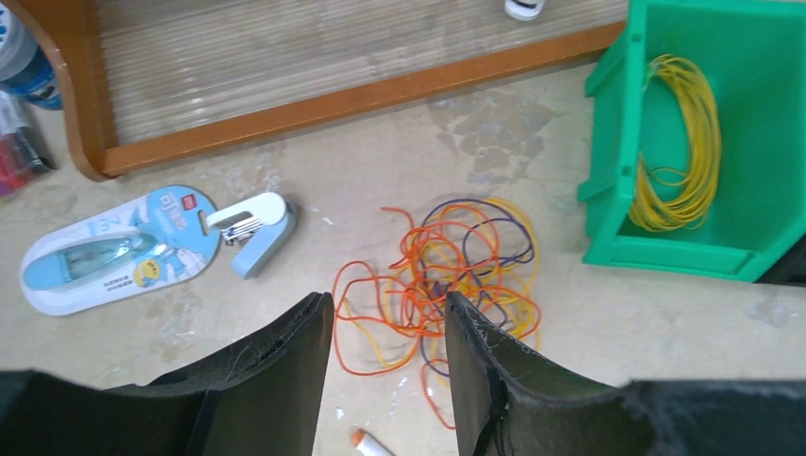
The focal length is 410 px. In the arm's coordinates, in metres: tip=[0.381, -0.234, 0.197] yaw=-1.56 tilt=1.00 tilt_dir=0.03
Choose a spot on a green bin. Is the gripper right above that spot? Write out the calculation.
Green bin: pixel (739, 37)
Spot straight below the gripper: (405, 301)
Offset right in the picture ≈ 0.236 m
Offset up in the picture ≈ 0.181 m
Picture right, in the arm's axes = (cos(yaw), sin(yaw)) = (cos(-1.56), sin(-1.56)) = (0.011, -1.000)
Picture up, in the arm's axes = (-sin(yaw), cos(yaw)) = (1.000, 0.011)
Move = offset right × picture right + offset up × picture up = 0.236 × (0.011, -1.000) + 0.181 × (1.000, 0.011) = (0.184, -0.234) m
Goal = tip + move = (0.381, -0.234) + (0.184, -0.234) = (0.565, -0.468) m
Distance to move = √(0.184² + (-0.234)²) = 0.298 m
Lined up (within 0.02 m)? 0.298 ≥ 0.02, so no
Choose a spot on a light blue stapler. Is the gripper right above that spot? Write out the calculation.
Light blue stapler: pixel (259, 220)
Spot straight below the gripper: (405, 301)
Offset right in the picture ≈ -0.111 m
Offset up in the picture ≈ 0.060 m
Picture right, in the arm's axes = (cos(yaw), sin(yaw)) = (cos(-1.56), sin(-1.56)) = (0.011, -1.000)
Picture up, in the arm's axes = (-sin(yaw), cos(yaw)) = (1.000, 0.011)
Move = offset right × picture right + offset up × picture up = -0.111 × (0.011, -1.000) + 0.060 × (1.000, 0.011) = (0.059, 0.112) m
Goal = tip + move = (0.381, -0.234) + (0.059, 0.112) = (0.440, -0.122) m
Distance to move = √(0.059² + 0.112²) = 0.127 m
Lined up (within 0.02 m)? 0.127 ≥ 0.02, so no
